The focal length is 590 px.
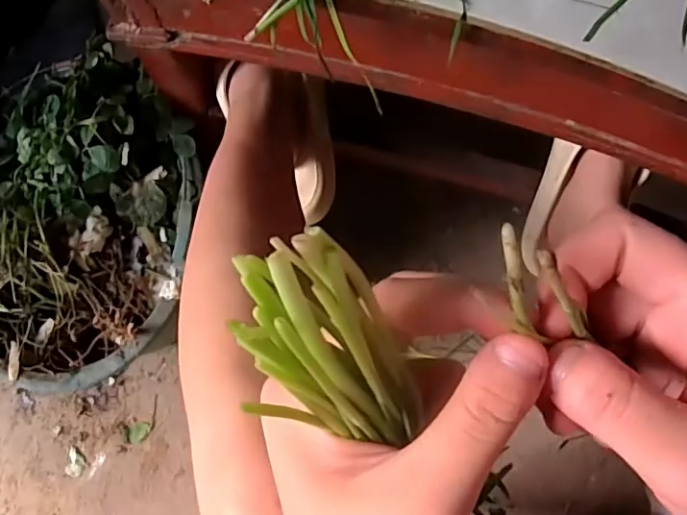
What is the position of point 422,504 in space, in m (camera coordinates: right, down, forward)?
(0.018, 0.058, 0.131)

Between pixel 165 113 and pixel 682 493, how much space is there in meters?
0.573

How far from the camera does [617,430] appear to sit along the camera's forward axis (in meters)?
0.122

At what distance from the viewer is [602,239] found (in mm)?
136

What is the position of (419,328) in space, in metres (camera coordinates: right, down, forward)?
(0.018, 0.017, 0.142)

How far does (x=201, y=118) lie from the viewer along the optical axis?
588 millimetres

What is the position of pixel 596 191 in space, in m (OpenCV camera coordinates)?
(0.230, -0.064, 0.507)

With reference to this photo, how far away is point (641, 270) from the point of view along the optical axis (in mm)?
133

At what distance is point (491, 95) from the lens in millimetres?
411

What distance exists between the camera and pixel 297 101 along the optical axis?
0.553 meters

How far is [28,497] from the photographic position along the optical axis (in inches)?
31.15

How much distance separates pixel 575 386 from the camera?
12.9cm

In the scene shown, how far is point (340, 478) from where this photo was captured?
0.143m
